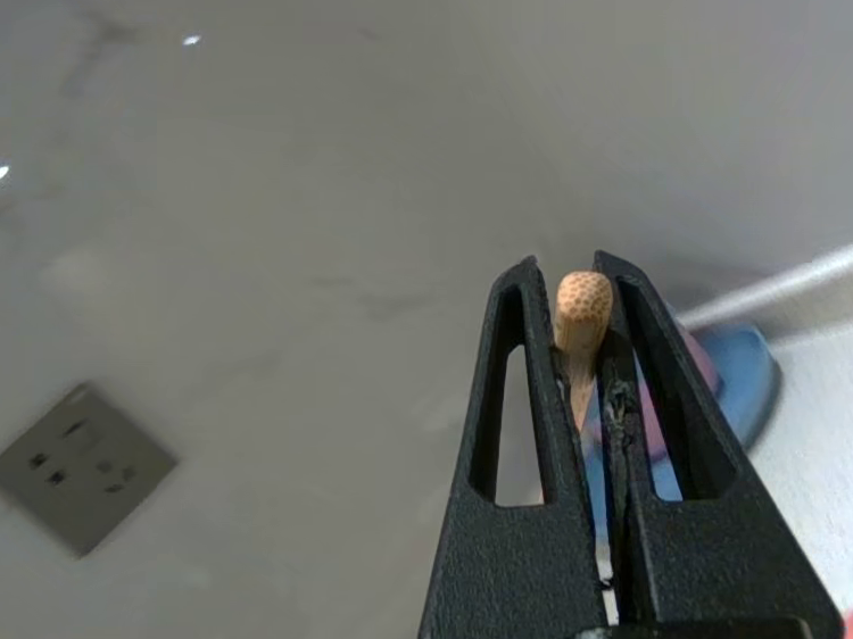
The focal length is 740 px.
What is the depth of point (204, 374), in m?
0.545
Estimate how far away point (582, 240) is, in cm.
65.1
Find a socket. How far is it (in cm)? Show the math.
Location: (77, 467)
Edge pixels: (30, 425), (131, 512)
Span in pixels = sqrt((131 - 30)^2 + (512 - 425)^2) = 133 px
True span: about 8.9 cm
Depth = focal length * true span / span in pixels = 740 * 8.9 / 133 = 49.5 cm
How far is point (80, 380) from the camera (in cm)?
51.2
